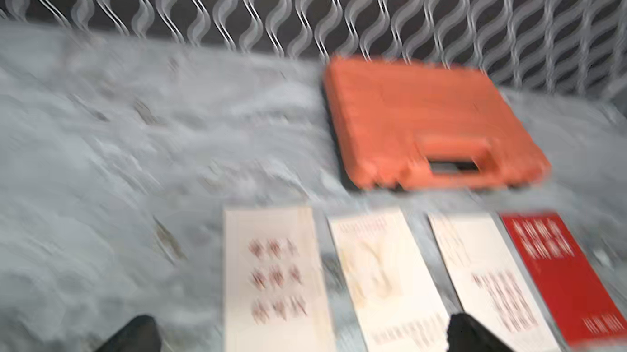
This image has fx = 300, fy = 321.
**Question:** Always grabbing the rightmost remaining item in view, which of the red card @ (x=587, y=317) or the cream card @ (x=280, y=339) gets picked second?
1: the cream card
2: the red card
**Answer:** 1

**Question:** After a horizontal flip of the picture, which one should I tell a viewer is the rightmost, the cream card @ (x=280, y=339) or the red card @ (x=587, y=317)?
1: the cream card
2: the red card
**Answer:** 1

